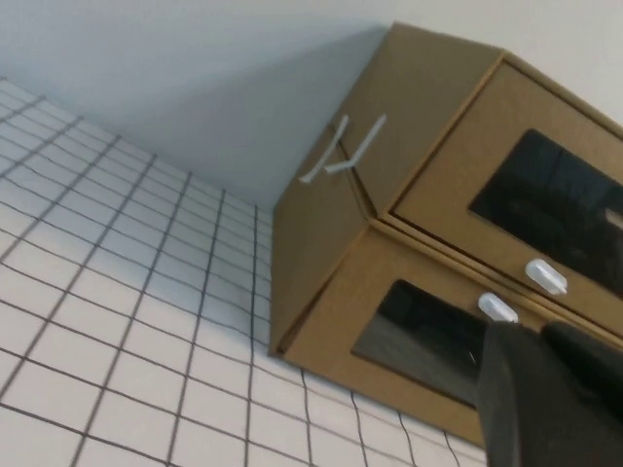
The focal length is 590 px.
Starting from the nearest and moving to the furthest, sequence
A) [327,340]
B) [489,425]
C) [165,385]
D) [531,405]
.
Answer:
[531,405] < [489,425] < [165,385] < [327,340]

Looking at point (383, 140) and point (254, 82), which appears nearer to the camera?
point (383, 140)

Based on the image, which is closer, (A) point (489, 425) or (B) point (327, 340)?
(A) point (489, 425)

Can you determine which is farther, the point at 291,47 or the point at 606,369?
the point at 291,47

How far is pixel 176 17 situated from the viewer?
65.0 centimetres

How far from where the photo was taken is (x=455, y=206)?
42.9 centimetres

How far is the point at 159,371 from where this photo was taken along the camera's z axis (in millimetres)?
387

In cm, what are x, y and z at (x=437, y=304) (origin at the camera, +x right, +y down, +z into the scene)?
(9.9, 5.2, 47.3)

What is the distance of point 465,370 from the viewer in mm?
505

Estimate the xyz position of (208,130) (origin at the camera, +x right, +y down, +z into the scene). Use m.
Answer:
(-0.125, -0.130, 0.711)

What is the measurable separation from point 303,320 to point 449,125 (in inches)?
7.37

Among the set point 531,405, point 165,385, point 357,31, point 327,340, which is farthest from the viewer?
point 357,31

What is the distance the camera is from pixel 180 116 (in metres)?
0.70

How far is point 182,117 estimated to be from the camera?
70.3cm

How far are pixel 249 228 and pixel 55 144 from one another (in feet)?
0.72

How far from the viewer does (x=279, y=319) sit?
1.665 feet

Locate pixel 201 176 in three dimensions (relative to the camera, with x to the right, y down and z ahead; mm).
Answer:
(-138, -77, 732)

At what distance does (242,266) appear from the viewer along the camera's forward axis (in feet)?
1.93

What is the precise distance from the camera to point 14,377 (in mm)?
319

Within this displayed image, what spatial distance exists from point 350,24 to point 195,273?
1.084ft

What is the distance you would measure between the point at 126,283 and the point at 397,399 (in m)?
0.24

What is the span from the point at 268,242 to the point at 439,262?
0.27 m

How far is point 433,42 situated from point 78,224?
340mm
